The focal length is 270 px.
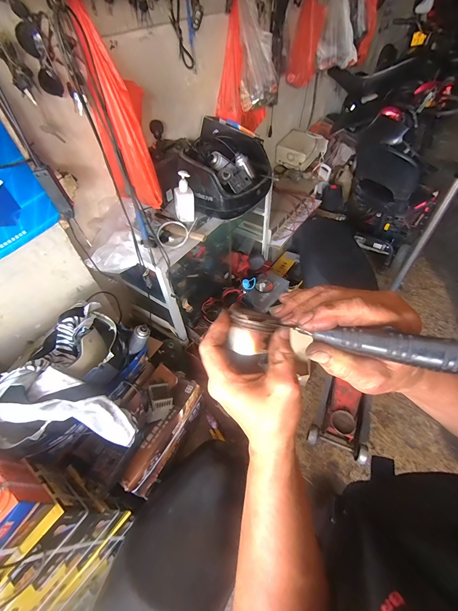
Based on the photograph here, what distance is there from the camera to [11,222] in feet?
2.201

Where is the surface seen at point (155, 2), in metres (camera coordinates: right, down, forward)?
(-0.224, -0.931, 0.827)

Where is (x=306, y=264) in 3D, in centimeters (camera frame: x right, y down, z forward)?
(41.5, -21.7, 144.1)

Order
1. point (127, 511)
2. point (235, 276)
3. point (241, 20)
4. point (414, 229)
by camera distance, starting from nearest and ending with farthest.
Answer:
point (127, 511) < point (241, 20) < point (235, 276) < point (414, 229)

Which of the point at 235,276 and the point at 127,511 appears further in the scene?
the point at 235,276

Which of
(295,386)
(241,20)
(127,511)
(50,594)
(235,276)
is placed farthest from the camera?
(235,276)

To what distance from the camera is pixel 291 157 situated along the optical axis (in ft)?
6.001

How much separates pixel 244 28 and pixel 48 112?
88.6 cm

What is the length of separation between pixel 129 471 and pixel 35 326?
1.794 ft

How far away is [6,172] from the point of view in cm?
62.9

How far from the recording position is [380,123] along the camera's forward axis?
4.460 ft

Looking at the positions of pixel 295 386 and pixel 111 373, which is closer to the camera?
pixel 295 386

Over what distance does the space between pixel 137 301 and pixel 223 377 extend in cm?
107.2

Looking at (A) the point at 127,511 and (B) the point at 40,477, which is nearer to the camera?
(B) the point at 40,477

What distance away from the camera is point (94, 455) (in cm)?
90.6

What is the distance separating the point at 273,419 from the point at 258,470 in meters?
0.061

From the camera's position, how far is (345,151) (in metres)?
2.197

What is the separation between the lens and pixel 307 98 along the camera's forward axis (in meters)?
1.899

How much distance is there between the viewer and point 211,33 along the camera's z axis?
1.042m

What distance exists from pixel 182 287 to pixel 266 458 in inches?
46.45

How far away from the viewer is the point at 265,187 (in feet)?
3.467

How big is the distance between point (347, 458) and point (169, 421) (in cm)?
80.3

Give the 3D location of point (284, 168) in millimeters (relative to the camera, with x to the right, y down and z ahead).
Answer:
(393, -967, 1903)
